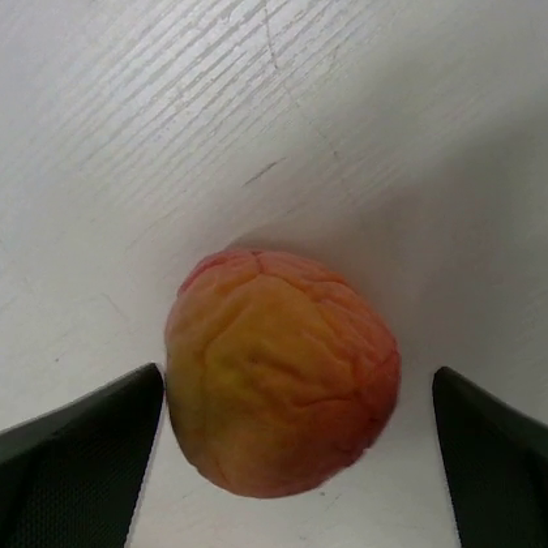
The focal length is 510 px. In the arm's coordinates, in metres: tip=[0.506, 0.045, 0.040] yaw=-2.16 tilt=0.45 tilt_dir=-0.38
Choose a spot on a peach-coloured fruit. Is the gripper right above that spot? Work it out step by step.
Peach-coloured fruit: at (282, 377)
Spot straight below the gripper: (297, 377)
Gap right in the picture ~ 0.001 m
Gap up in the picture ~ 0.016 m
Picture right, in the arm's axes = (cos(yaw), sin(yaw)) = (cos(-2.16), sin(-2.16)) = (-0.556, -0.831)
Picture up, in the arm's axes = (-sin(yaw), cos(yaw)) = (0.831, -0.556)
Move = gap right * picture right + gap up * picture up = 0.001 * (-0.556, -0.831) + 0.016 * (0.831, -0.556) = (0.013, -0.010) m
New position = tip + move = (0.506, 0.045) + (0.013, -0.010) = (0.519, 0.035) m
Distance to move = sqrt(0.013**2 + (-0.010)**2) = 0.016 m
Lined up (within 0.02 m)? 0.016 < 0.02, so yes
